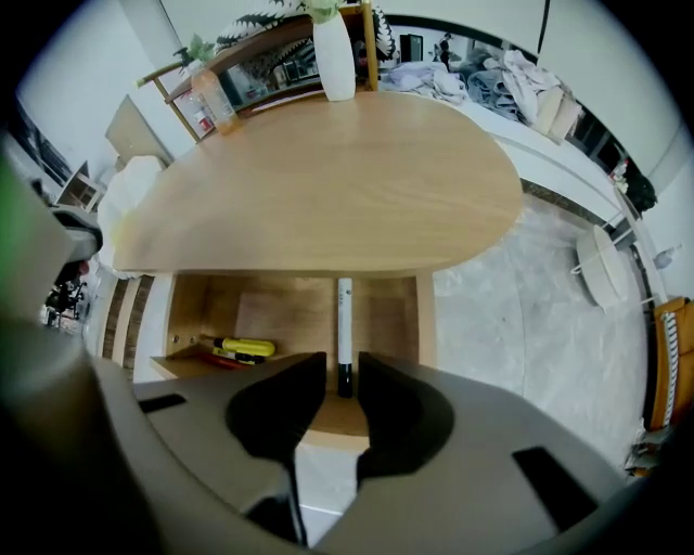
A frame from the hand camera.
In terms of distance to the camera, between point x=226, y=230 and point x=306, y=292 the larger belongs to point x=306, y=292.
The estimated depth of point x=483, y=331 from the camera is 17.9 inches.
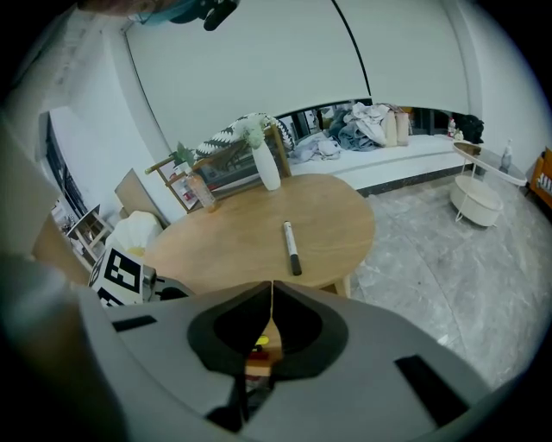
In terms of distance to the camera, between point x=310, y=228 and point x=382, y=226 the larger belongs to point x=382, y=226.
The estimated depth of point x=272, y=332 from the camera is 9.5 inches.
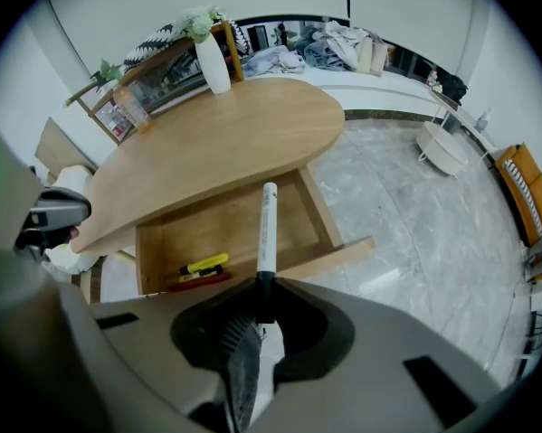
In terms of distance to the camera, between point x=223, y=231 and point x=153, y=134 the larger belongs to point x=153, y=134.
The estimated depth of point x=394, y=206 from the camera is 22.9 inches.
